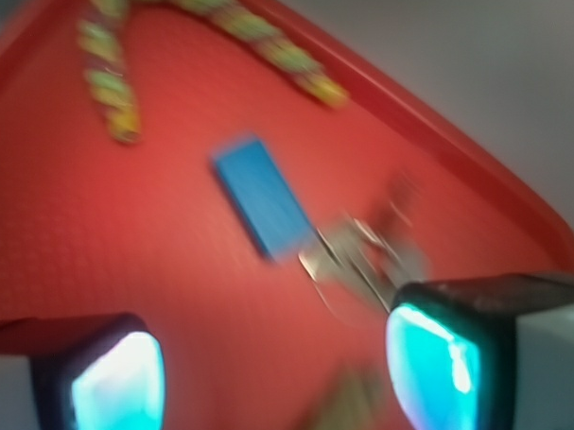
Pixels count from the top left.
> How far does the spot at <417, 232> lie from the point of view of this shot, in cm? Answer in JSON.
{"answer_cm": 18.3}
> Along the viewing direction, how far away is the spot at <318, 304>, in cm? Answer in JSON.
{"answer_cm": 16.4}
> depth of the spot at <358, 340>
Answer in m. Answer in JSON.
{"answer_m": 0.165}
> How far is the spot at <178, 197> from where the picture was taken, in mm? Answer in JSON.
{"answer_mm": 158}
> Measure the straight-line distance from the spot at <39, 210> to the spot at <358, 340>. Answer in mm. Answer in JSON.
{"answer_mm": 176}
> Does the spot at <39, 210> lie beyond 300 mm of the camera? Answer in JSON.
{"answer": false}
